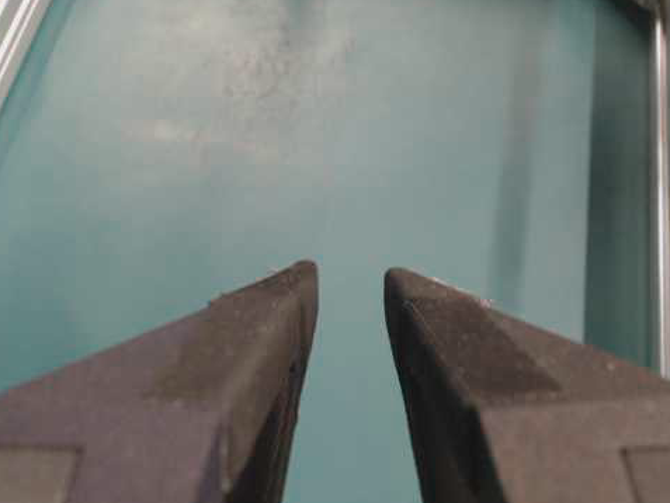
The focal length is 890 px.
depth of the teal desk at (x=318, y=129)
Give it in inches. Its depth is about 13.4 inches.
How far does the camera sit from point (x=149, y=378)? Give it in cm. Point (x=149, y=378) sits about 8.6 centimetres away.
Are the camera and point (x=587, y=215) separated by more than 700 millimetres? No.
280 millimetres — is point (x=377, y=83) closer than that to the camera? No.
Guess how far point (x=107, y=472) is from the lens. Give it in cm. Looks like 7.0 centimetres.
